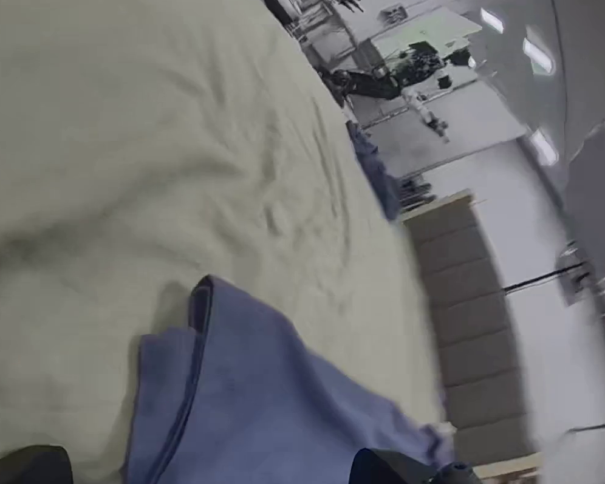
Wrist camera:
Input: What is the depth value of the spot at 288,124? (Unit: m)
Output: about 0.412 m
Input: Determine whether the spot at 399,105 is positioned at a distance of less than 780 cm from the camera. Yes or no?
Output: yes
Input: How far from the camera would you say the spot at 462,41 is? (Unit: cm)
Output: about 346.7 cm
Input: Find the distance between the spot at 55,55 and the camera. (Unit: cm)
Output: about 12.0 cm
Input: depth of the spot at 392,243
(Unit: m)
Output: about 0.930 m
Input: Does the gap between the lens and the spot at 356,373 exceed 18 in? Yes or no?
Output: no
